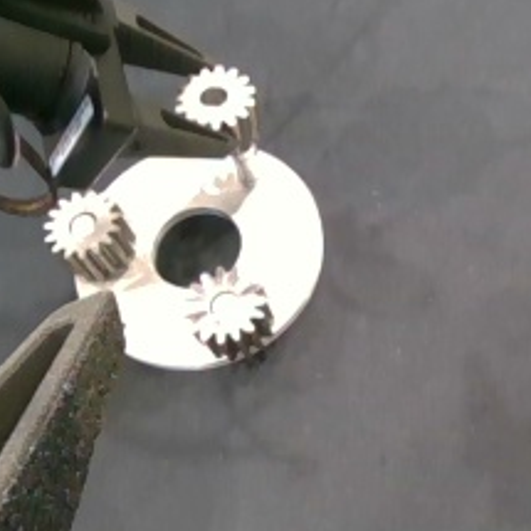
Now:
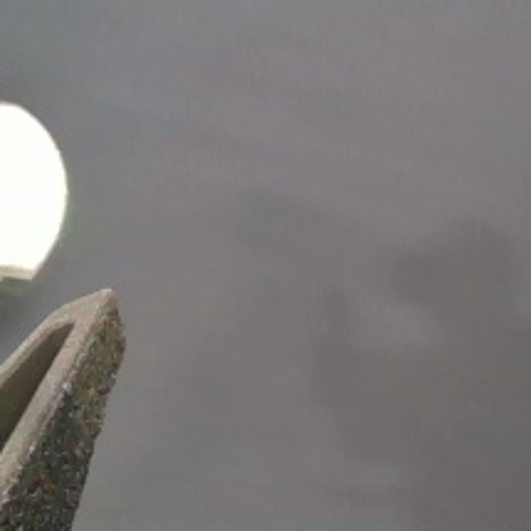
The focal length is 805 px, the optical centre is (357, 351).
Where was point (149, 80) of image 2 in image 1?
[413, 163]
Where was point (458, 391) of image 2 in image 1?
out of view
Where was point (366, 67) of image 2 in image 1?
out of view
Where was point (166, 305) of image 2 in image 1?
[394, 378]
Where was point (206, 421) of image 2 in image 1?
[413, 497]
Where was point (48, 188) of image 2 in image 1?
[307, 251]
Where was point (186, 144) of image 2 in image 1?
[438, 229]
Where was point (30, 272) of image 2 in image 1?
[278, 326]
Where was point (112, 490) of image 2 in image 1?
out of view
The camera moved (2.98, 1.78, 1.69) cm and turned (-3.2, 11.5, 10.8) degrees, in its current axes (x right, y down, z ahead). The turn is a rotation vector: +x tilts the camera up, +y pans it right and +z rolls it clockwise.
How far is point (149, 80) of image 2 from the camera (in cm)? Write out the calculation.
In image 1: (413, 163)
Lens distortion: small
Without the rotation = (413, 163) rotated by (3.2, -11.5, -10.8) degrees = (210, 121)
Parallax in x = 210 − 149 = 61 px
Pixels from centre = 210 − 357 = -147 px
Depth = (focal length × move right − pixels from centre × move ahead) ÷ parallax = (805 × 2.98 − (-147) × 1.69) ÷ 61 = (2398.9 − (-248.43)) ÷ 61 = 2647.33 ÷ 61 = 43.4 cm
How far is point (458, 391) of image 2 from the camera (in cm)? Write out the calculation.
In image 1: out of view, so can't triangulate
Depth ≈ 38.0 cm
